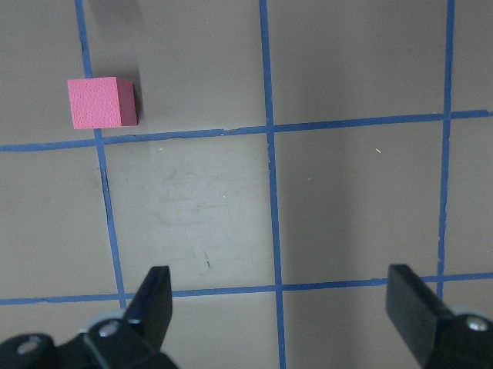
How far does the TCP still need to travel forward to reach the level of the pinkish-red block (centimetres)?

29.5 cm forward.

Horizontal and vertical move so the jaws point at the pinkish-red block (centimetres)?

About 20.2 cm left and 7.7 cm up.

